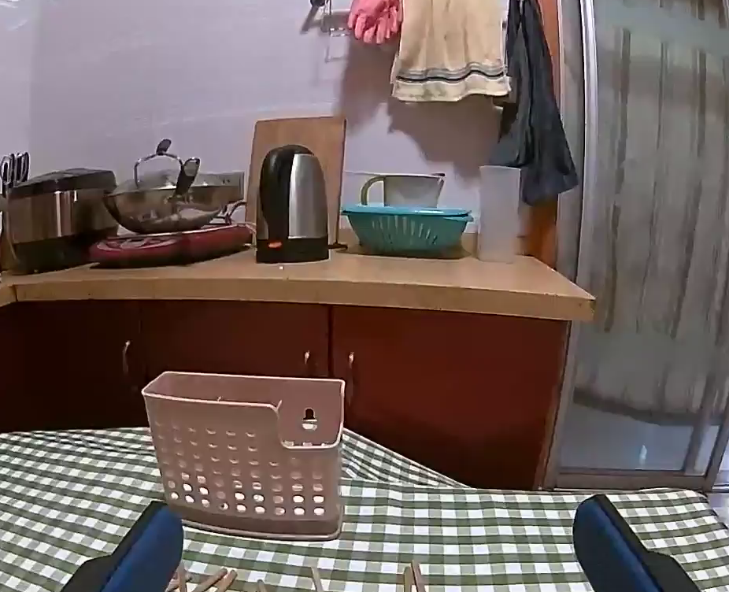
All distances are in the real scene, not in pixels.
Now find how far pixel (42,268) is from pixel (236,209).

57.2 cm.

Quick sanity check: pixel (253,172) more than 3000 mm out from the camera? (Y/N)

N.

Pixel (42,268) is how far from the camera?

96.4 cm.

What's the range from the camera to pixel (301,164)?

90.1 cm.

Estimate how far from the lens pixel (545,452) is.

75.7 cm.

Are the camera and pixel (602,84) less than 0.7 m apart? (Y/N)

N.

